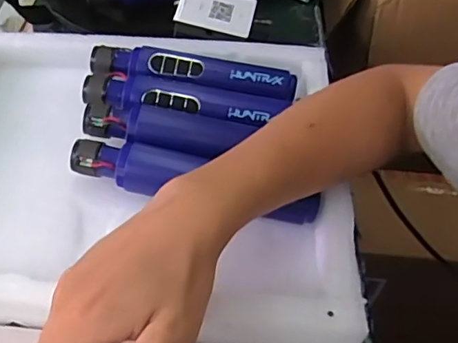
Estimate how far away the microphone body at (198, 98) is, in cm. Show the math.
Endpoints: (83, 83), (285, 109)
Physical span ≈ 18.1 cm
Apparent span = √((285 - 83)² + (109 - 83)²) = 204 px
Focal length ≈ 520 px
Depth = focal length × physical span / apparent span = 520 × 18.1 / 204 = 46.1 cm
